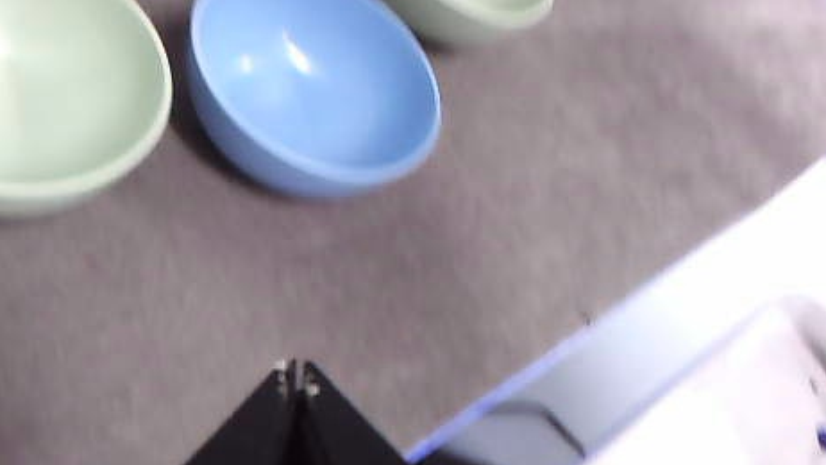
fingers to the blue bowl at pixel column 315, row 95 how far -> 352 millimeters
